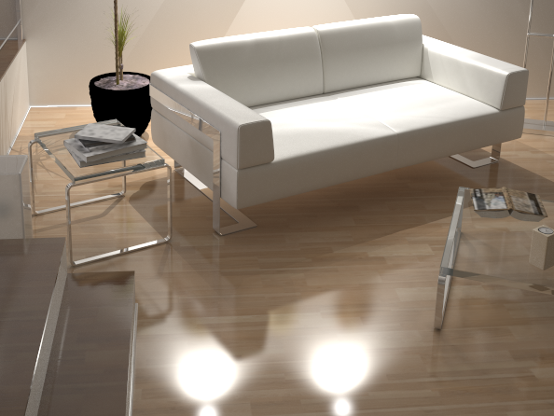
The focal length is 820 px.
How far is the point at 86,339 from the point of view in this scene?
278 centimetres

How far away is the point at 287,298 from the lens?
10.9ft

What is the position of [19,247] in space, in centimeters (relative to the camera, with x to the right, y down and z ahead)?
(-93, 14, 299)

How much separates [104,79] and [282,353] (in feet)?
7.61

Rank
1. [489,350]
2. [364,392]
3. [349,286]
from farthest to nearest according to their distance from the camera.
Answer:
1. [349,286]
2. [489,350]
3. [364,392]

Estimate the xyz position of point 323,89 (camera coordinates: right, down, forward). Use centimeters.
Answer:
(25, -63, 433)

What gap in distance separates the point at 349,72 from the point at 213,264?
1451 mm

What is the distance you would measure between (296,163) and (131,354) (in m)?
1.15

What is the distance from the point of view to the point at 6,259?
2914mm

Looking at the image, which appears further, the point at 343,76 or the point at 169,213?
the point at 343,76

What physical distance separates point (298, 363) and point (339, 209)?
47.2 inches

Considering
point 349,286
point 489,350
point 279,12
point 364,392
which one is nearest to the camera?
point 364,392

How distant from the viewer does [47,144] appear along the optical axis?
3.60 metres

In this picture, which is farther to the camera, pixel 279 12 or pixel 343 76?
pixel 279 12

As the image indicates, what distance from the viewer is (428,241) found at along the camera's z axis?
3773 mm

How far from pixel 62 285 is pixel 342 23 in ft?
7.15

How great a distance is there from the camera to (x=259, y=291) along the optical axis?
3359 mm

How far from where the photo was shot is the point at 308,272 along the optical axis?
3.50m

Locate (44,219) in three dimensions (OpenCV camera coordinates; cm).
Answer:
(-108, 5, 383)

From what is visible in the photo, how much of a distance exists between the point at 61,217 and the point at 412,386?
183 centimetres

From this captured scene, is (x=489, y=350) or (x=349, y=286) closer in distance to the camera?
(x=489, y=350)

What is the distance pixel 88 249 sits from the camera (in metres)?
3.60

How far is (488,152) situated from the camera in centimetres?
473
